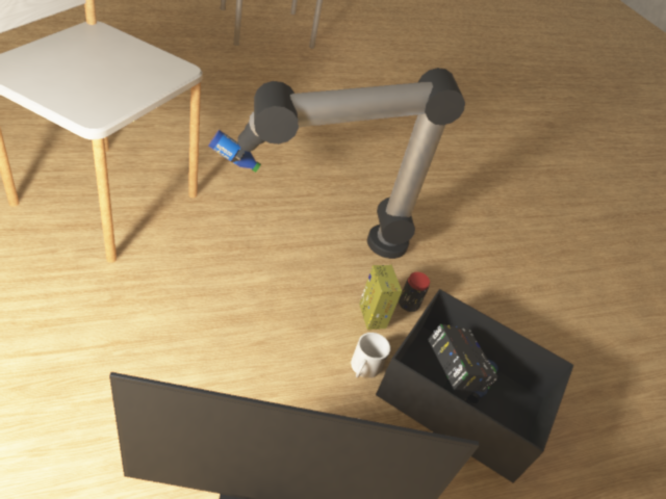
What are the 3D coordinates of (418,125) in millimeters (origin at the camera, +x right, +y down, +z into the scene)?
(239, -346, 1607)

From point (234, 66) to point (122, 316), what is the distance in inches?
57.90

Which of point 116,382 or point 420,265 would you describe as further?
point 420,265

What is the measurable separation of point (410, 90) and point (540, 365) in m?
0.816

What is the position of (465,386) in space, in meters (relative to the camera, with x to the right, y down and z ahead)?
(0.324, 0.334, 1.408)

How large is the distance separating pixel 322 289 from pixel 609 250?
3.802 feet

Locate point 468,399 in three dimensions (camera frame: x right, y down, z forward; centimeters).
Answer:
(36.7, 40.6, 155.9)

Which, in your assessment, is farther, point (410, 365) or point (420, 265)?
point (420, 265)

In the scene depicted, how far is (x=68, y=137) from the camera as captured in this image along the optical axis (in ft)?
6.686

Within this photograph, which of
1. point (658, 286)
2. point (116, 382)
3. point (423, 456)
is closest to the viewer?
point (116, 382)

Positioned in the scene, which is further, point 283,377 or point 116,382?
point 283,377

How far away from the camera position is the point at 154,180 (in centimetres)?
196.6

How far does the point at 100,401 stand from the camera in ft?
4.509

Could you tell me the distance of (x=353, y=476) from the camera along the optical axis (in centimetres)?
104.8

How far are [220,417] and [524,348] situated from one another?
93.8 cm

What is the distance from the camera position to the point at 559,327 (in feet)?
6.026

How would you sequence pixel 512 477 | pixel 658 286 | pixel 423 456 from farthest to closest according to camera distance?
pixel 658 286 > pixel 512 477 > pixel 423 456

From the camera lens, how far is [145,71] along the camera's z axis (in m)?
1.581

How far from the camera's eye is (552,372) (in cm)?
156.0

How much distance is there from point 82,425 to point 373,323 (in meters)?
0.792

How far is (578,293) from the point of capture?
1969 millimetres

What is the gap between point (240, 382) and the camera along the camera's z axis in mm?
1483

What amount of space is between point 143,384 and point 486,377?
849 mm
